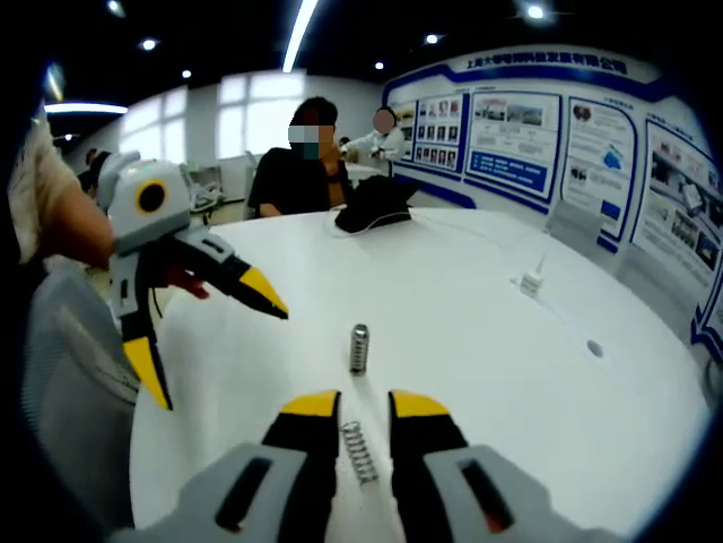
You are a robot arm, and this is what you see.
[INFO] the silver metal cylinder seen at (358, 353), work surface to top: 0.056 metres
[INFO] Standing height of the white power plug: 0.041 metres
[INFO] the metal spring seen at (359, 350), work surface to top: 0.041 metres
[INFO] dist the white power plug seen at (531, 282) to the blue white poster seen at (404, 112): 3.971 metres
